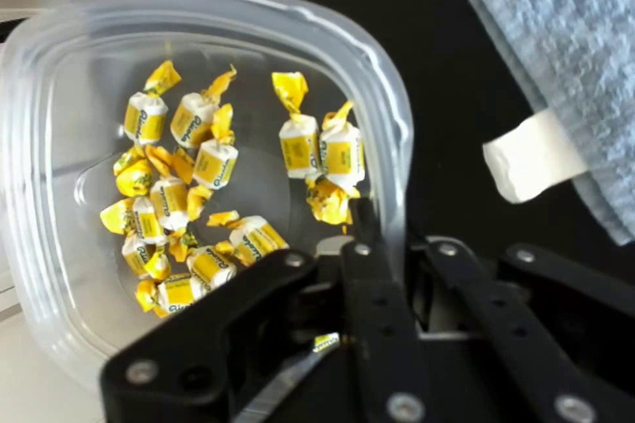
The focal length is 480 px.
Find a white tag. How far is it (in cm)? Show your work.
Position in the image: (532, 157)
Opposite edges: (517, 128), (547, 188)
Span in the image = sqrt((547 - 517)^2 + (188 - 128)^2) = 67 px
True span ≈ 3.4 cm
Depth = focal length * true span / span in the image = 480 * 3.4 / 67 = 24.4 cm
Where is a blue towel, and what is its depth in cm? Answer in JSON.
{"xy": [592, 17], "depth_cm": 20.9}
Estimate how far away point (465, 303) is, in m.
0.10
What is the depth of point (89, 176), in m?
0.23
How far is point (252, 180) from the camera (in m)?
0.21
